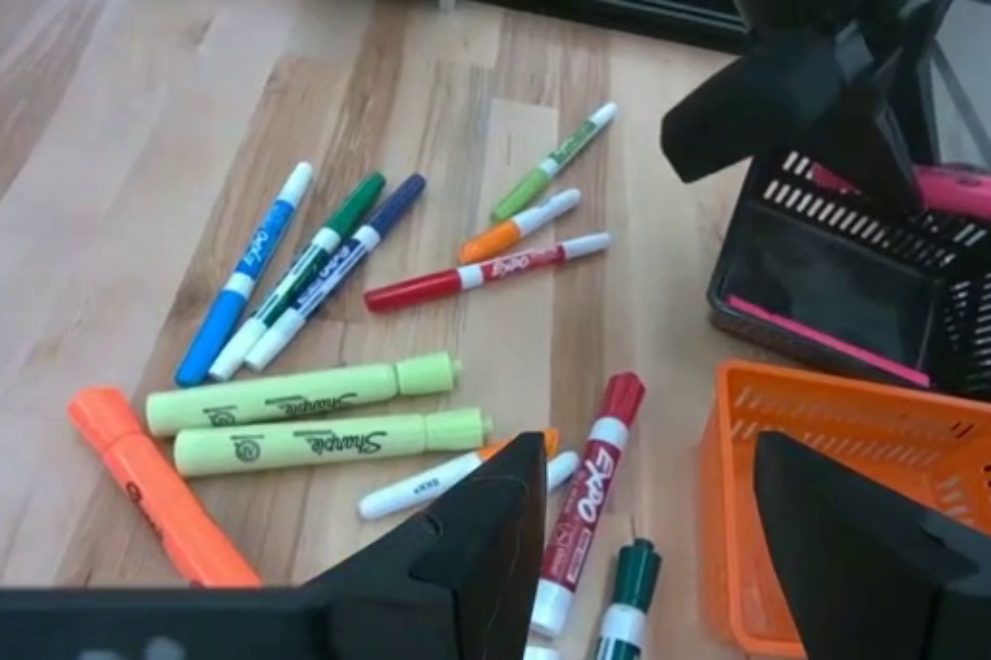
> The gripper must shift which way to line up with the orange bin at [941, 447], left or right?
right
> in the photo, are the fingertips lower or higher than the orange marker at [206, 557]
higher
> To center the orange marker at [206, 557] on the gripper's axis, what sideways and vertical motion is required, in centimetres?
left: 14.6 centimetres, down: 9.1 centimetres
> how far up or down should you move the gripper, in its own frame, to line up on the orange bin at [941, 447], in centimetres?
down: 9.7 centimetres
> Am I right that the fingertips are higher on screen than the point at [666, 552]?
yes
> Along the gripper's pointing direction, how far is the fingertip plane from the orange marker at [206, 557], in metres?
0.081 metres
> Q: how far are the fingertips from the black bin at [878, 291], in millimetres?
322 millimetres
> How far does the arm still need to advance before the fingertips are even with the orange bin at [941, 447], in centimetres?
17.0 centimetres
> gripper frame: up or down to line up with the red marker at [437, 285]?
down
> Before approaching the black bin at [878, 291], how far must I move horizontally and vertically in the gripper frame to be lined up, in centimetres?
right: 16.5 centimetres, down: 4.8 centimetres
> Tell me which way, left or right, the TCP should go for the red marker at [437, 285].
left
